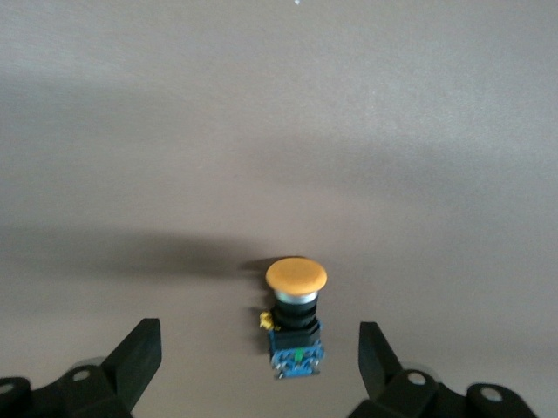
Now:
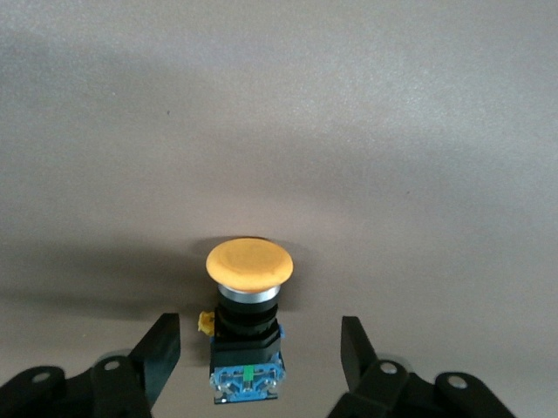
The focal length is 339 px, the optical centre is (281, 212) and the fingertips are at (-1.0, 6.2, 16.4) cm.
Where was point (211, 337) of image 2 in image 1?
[270, 330]
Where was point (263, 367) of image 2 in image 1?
[309, 350]
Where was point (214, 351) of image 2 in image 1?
[273, 339]
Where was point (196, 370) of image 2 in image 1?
[260, 356]
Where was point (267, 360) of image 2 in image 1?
[311, 345]
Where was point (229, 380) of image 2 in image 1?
[285, 360]
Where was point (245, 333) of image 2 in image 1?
[296, 325]
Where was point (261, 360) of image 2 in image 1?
[307, 345]
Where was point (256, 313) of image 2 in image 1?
[302, 310]
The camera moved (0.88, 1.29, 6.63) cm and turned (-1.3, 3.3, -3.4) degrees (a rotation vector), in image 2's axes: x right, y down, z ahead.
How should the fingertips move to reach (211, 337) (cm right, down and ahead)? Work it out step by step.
In image 1: (270, 330)
Lens distortion: small
Without the rotation = (270, 330) rotated by (1.3, -3.3, 3.4) degrees = (244, 320)
Disparity in x = 244 - 211 = 33 px
Pixels from centre = 244 - 281 = -37 px
Depth = (focal length × move right - pixels from centre × move ahead) / disparity = (339 × 0.88 - (-37) × 6.63) / 33 = (298.32 - (-245.31)) / 33 = 543.63 / 33 = 16.5 cm
Right of the camera = (x - centre x) × depth / focal length = (211 - 281) × 16.5 / 339 = -3.4 cm
Down from the camera = (y - centre y) × depth / focal length = (337 - 212) × 16.5 / 339 = 6.1 cm
Offset = (right, down, depth) - fingertips = (-3.4, 6.1, 16.5) - (-1.0, 6.2, 16.4) = (-2.4, -0.1, 0.1) cm
Between the fingers? maybe
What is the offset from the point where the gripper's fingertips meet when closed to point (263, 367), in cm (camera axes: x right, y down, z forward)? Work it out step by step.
In image 1: (309, 350)
Lens distortion: small
Without the rotation = (309, 350) rotated by (1.3, -3.3, 3.4) degrees = (281, 342)
Disparity in y = 342 - 367 = -25 px
Pixels from centre = 342 - 212 = 130 px
Depth = (focal length × move down - pixels from centre × move ahead) / disparity = (339 × 1.29 - 130 × 6.63) / (-25) = (437.31 - 861.9) / (-25) = -424.59 / (-25) = 17.0 cm
Right of the camera = (x - centre x) × depth / focal length = (263 - 281) × 17.0 / 339 = -0.9 cm
Down from the camera = (y - centre y) × depth / focal length = (367 - 212) × 17.0 / 339 = 7.8 cm
Offset = (right, down, depth) - fingertips = (-0.9, 7.8, 17.0) - (-1.0, 6.2, 16.4) = (0.1, 1.6, 0.6) cm
Between the fingers? maybe
